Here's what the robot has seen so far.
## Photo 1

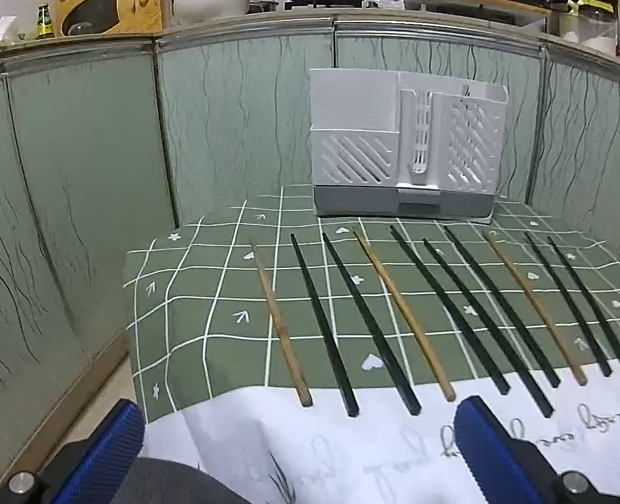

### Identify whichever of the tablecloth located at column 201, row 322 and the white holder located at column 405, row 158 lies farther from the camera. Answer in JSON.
{"answer": "white holder"}

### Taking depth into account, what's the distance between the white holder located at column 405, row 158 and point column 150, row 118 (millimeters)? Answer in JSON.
{"answer_mm": 705}

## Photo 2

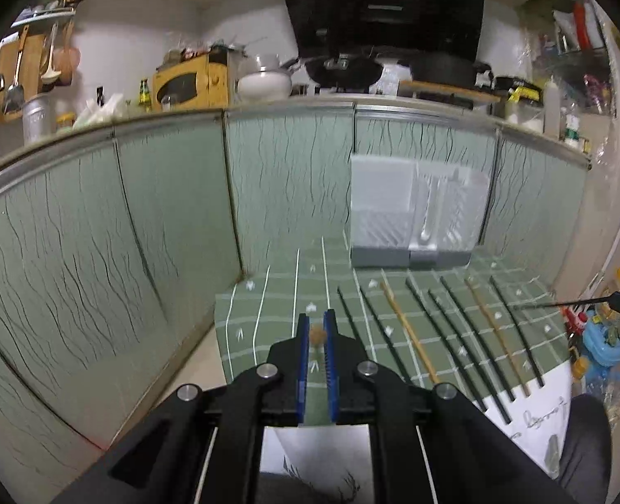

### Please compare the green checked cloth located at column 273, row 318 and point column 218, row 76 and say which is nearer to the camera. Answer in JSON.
{"answer": "green checked cloth located at column 273, row 318"}

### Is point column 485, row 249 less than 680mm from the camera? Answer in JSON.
{"answer": true}

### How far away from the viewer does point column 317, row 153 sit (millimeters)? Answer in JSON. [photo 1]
{"answer_mm": 439}

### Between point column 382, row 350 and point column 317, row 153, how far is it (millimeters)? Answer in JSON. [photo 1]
{"answer_mm": 263}

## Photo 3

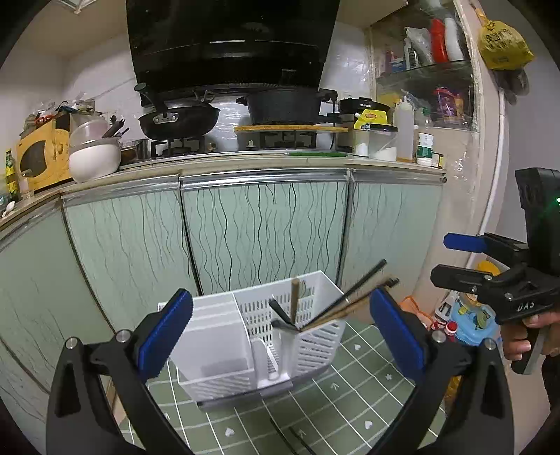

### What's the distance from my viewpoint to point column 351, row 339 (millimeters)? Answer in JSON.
{"answer_mm": 399}

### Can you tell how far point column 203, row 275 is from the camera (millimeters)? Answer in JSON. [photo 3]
{"answer_mm": 607}

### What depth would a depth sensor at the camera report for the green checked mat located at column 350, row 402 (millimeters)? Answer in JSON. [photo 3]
{"answer_mm": 263}

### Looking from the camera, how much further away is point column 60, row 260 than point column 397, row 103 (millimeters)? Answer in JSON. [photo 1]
{"answer_mm": 217}

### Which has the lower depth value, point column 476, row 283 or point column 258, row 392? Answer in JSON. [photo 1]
{"answer": "point column 258, row 392"}

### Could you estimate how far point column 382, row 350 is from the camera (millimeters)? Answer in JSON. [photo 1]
{"answer_mm": 261}

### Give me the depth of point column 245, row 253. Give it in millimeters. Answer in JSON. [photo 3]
{"answer_mm": 603}

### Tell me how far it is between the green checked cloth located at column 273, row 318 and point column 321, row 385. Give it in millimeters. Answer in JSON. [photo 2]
{"answer_mm": 121}

